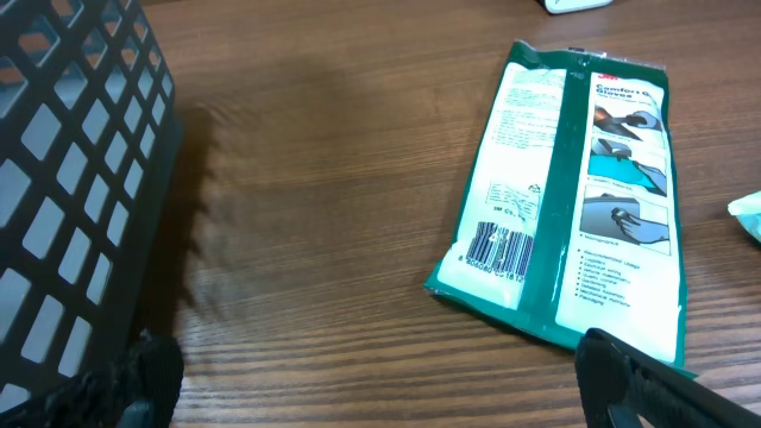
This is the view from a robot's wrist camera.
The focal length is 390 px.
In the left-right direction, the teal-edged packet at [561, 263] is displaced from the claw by 0.107 m right.
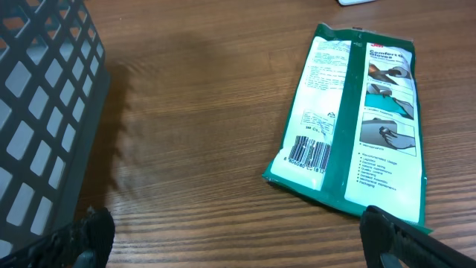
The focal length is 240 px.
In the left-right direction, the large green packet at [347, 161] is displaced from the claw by 0.103 m right.
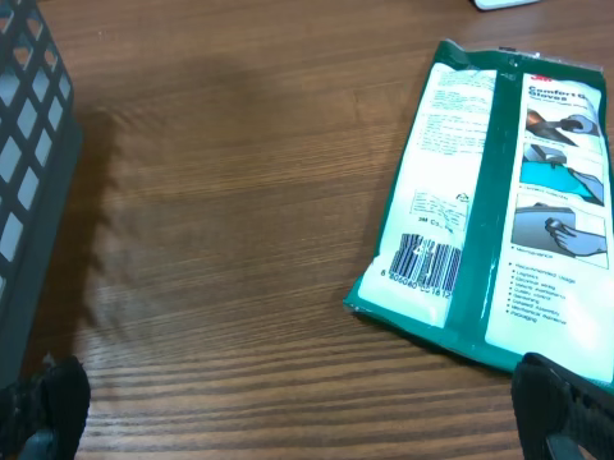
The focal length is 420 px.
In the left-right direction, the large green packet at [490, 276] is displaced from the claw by 0.103 m right.
